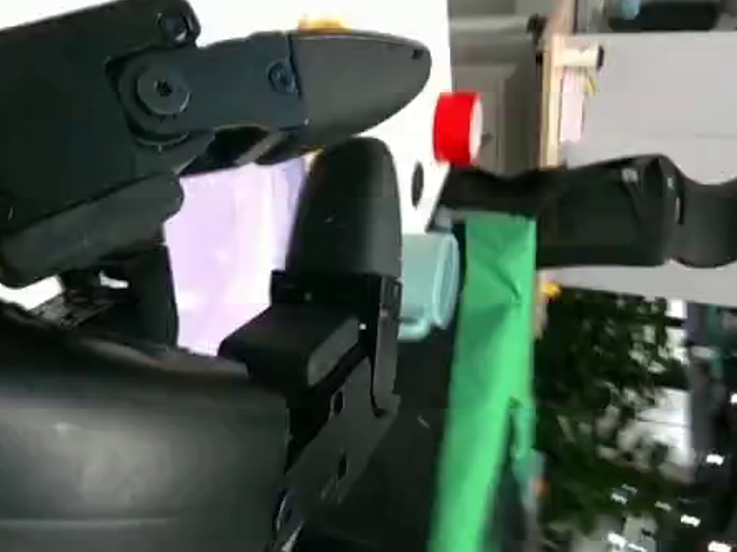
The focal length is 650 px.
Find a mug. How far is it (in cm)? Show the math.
Location: (427, 254)
Edges: (428, 333), (432, 232)
Size in pixels = √((432 - 428)² + (333 - 232)²) = 101 px
Actual size ≈ 8.4 cm
Depth = focal length × actual size / size in pixels = 650 × 8.4 / 101 = 54.1 cm
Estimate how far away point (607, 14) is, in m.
1.988
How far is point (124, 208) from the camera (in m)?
0.074
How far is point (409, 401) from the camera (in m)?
0.980
